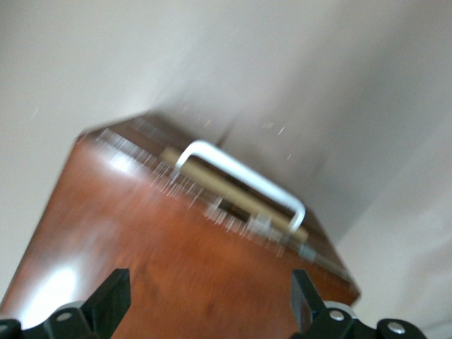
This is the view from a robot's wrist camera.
[request] Quick one: lateral offset from the jaws to the handle at column 201, row 148? A rough figure will do. Tell me briefly.
[reply] 2 cm to the left or so.
[request] What advance is still needed to bring the fingertips level with the handle at column 201, row 148? A rough figure will do. Tell me briefly.
[reply] 17 cm forward.
[request] In the camera on the hand, the handle at column 201, row 148 is how much up or down from the gripper center line? A rough figure will do. Tell me briefly.
[reply] Move 8 cm up.
